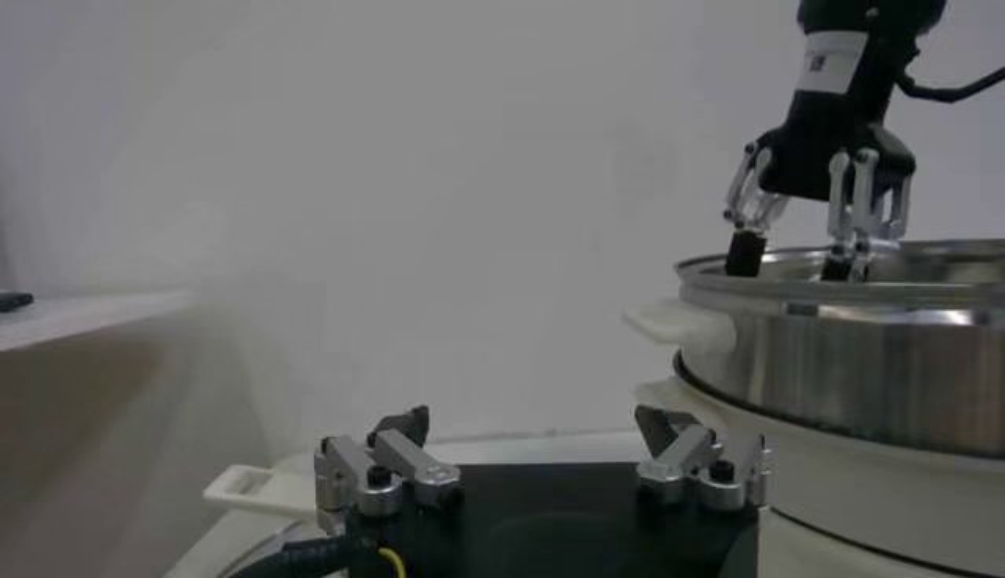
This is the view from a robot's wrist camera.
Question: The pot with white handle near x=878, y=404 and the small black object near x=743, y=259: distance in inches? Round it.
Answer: 6 inches

